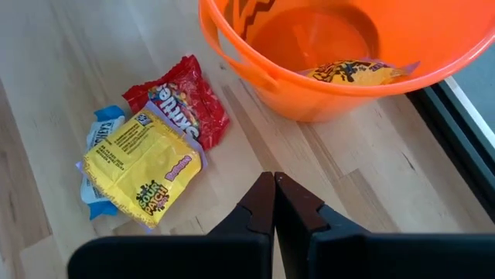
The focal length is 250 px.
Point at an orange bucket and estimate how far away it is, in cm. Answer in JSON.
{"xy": [289, 35], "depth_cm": 22.8}
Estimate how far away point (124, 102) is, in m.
0.225
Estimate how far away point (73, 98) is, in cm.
22.7
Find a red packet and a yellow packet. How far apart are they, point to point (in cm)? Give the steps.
Red packet: pixel (181, 93), depth ≈ 21.1 cm
Yellow packet: pixel (141, 166), depth ≈ 19.0 cm
Difference in the image plane ≈ 6.3 cm
Depth difference = 21.1 - 19.0 = 2.1 cm
Total distance = √(difference in the image plane² + depth difference²) = √(6.3² + 2.1²) = 6.6 cm
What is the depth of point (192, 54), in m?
0.212
